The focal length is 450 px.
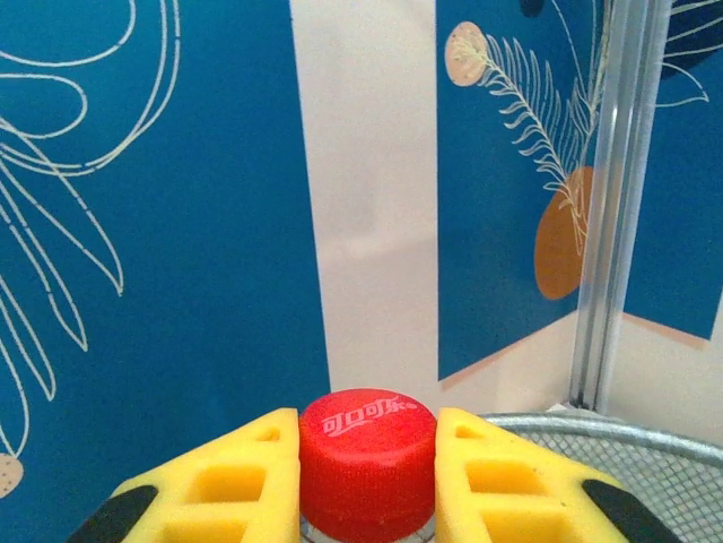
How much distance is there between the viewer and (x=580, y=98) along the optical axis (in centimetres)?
47.3

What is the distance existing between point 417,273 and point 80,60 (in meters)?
0.285

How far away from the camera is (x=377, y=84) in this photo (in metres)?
0.330

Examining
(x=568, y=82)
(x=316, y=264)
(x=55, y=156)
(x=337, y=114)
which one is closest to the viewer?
(x=55, y=156)

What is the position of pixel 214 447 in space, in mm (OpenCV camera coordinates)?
(-25, 30, 74)

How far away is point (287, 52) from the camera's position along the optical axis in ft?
0.939

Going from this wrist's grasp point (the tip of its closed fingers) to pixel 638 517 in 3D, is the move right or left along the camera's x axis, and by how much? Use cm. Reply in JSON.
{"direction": "right", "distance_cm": 3.3}

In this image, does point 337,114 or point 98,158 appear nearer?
point 98,158

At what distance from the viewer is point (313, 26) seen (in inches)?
11.46

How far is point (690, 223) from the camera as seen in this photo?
48.8cm

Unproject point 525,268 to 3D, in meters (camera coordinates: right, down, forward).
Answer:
(0.183, -0.003, 0.496)

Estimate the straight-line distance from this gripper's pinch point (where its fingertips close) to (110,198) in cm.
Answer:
22.8

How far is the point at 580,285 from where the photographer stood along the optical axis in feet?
1.887

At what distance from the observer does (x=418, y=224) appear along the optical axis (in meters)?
0.389

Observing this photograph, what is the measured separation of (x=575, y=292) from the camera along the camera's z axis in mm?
574

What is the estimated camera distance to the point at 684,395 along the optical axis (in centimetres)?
53.4

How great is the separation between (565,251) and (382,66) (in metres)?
0.335

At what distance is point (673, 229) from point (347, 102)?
0.416m

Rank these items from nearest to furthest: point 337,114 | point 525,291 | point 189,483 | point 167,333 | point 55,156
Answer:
point 189,483
point 55,156
point 167,333
point 337,114
point 525,291

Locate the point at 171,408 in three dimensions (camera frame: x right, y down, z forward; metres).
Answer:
(-0.132, 0.095, 0.305)

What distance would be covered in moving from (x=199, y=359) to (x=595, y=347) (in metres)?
0.517

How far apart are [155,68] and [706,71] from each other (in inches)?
20.05

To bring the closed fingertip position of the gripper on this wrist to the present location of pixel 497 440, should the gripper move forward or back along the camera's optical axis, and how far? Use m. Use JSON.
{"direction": "back", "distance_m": 0.017}

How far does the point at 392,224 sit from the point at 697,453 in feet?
0.841

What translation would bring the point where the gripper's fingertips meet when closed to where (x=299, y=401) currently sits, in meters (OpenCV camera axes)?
(-0.053, 0.072, 0.273)

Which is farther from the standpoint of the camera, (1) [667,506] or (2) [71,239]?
(2) [71,239]

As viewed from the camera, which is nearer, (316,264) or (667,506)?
(667,506)
